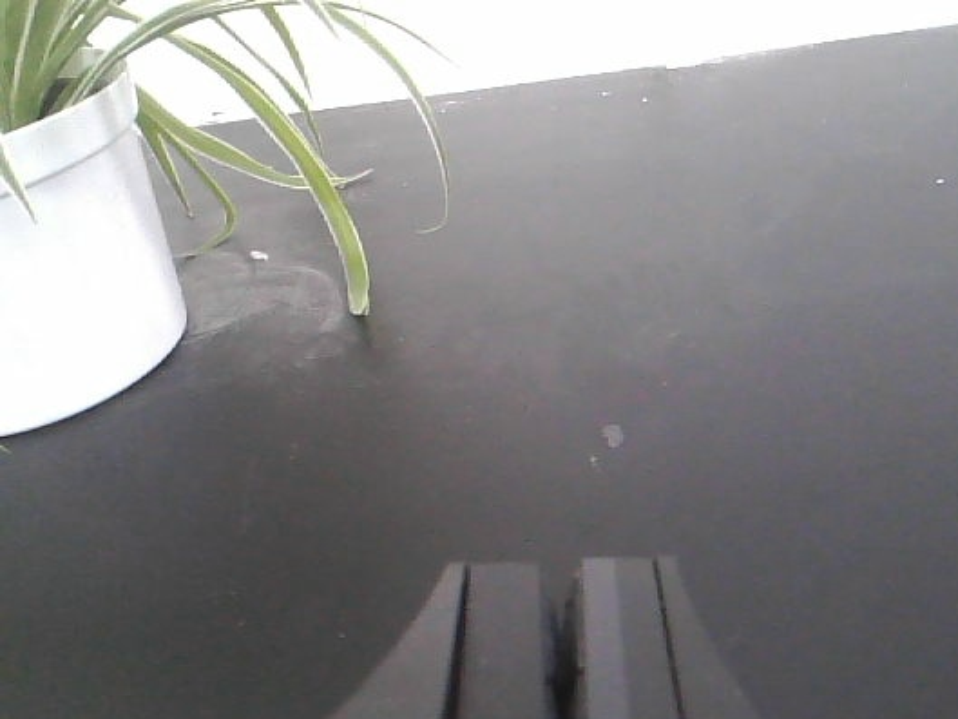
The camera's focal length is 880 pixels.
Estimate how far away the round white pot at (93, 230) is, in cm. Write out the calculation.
Actual span: about 14.0 cm
Endpoints: (93, 95), (93, 404)
Span in pixels = 404 - 95 = 309 px
Distance from the camera = focal length * actual span / span in pixels = 880 * 14.0 / 309 = 39.9 cm
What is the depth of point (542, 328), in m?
0.43
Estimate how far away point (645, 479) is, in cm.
33.0
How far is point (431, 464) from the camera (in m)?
0.35
